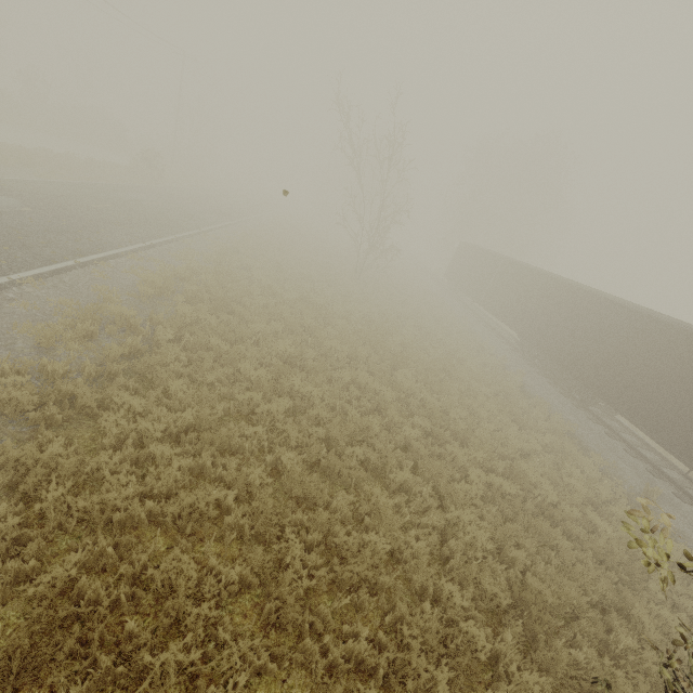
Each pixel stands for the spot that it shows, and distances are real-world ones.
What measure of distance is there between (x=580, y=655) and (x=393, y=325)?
1382 cm

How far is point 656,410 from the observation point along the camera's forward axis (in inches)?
476

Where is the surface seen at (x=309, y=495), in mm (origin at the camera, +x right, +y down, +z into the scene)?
(-705, 2810, 6539)

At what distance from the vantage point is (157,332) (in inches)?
345

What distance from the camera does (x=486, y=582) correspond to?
5832mm

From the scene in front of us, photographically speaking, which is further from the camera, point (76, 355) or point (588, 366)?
point (588, 366)

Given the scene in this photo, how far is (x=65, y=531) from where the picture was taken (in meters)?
4.62

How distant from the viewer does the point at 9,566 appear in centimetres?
375

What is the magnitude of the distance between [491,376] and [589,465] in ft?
19.5

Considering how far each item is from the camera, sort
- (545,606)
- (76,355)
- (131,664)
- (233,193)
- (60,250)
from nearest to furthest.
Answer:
(131,664) < (545,606) < (76,355) < (60,250) < (233,193)

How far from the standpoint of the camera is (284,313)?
13.0 m

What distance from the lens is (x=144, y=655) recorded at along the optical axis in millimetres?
3438

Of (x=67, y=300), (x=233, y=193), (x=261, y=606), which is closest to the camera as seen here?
(x=261, y=606)

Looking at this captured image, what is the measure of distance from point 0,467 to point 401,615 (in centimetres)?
613

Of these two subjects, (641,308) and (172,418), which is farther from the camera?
(641,308)

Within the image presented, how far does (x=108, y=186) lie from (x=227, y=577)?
24936 millimetres

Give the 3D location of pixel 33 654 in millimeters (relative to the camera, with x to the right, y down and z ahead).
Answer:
(-2885, 2836, 3189)

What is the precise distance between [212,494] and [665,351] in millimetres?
15439

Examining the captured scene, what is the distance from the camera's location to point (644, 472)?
12086 millimetres

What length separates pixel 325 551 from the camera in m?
5.72

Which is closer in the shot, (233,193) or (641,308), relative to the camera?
(641,308)

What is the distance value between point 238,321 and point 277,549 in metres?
7.94
